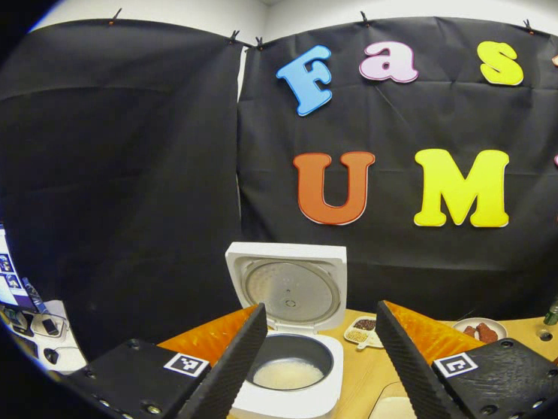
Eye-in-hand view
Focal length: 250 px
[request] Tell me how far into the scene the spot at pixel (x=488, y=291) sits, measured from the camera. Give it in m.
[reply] 0.531 m
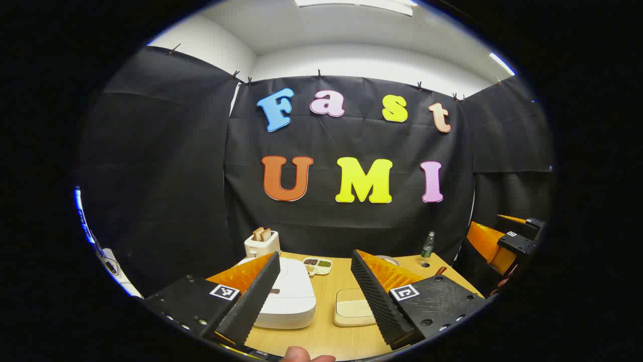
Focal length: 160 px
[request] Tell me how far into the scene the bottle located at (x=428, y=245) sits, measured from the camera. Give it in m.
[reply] 0.581 m
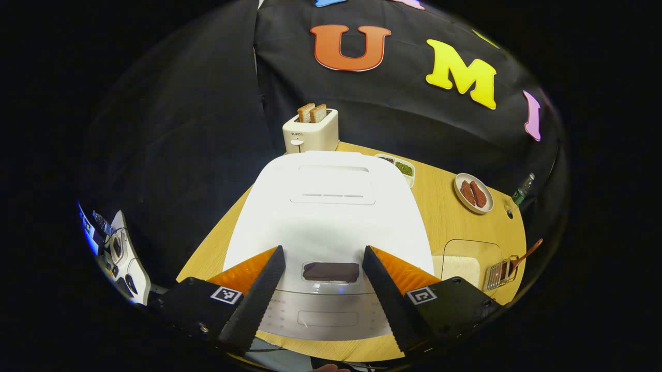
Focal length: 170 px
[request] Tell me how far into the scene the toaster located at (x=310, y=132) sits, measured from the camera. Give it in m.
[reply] 0.381 m
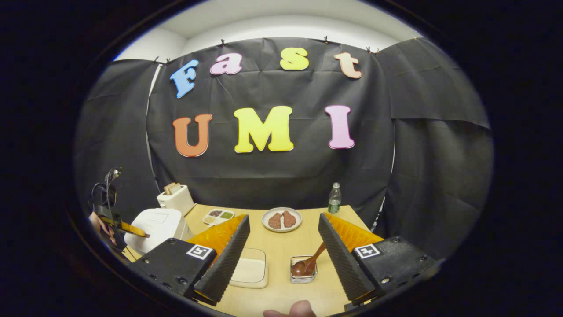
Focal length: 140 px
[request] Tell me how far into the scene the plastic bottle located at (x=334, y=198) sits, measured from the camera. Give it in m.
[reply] 0.612 m
